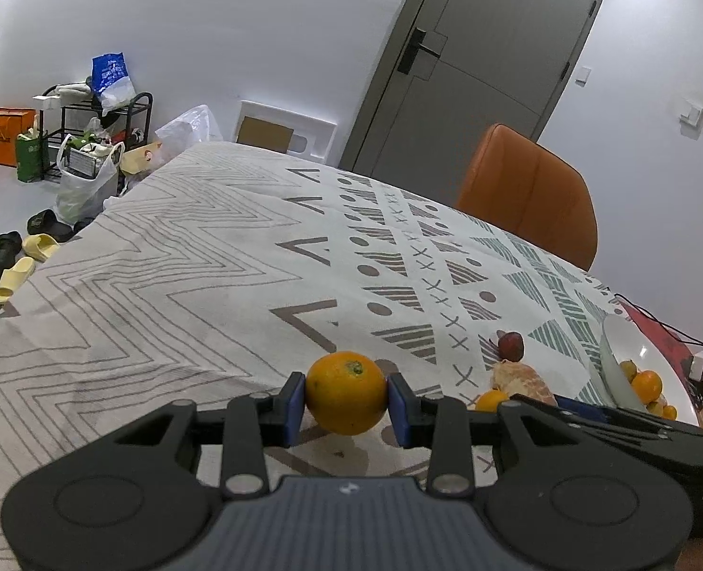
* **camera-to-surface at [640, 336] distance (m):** 0.350
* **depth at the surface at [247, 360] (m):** 0.179
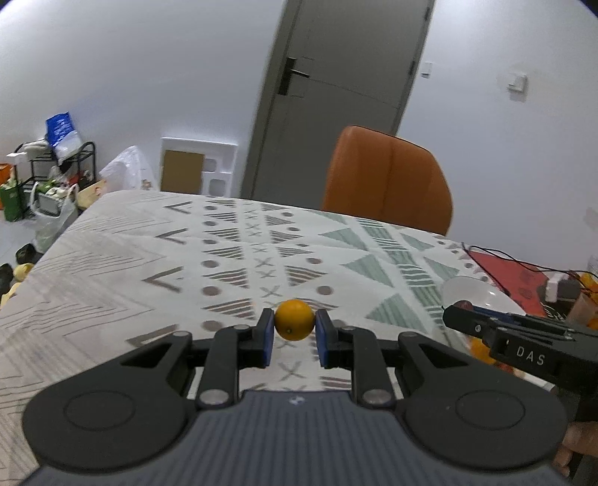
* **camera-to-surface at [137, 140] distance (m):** 1.374
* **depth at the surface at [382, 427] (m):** 0.048
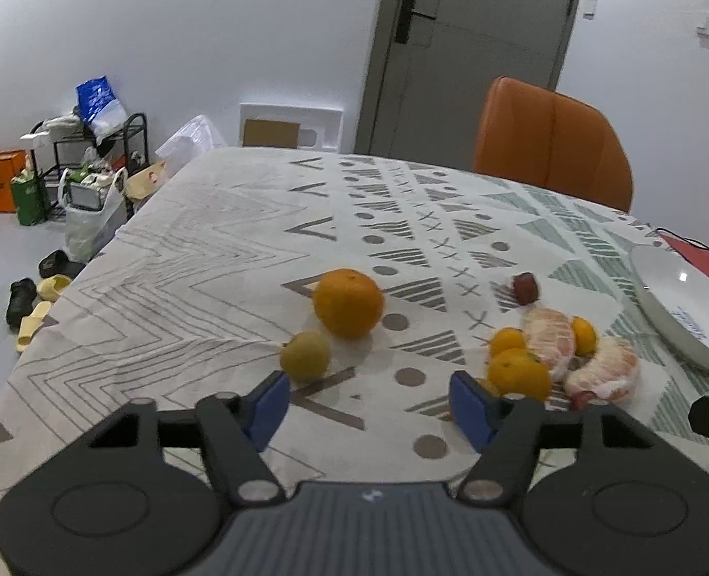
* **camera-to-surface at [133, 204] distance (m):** 1.463
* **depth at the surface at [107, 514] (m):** 0.046
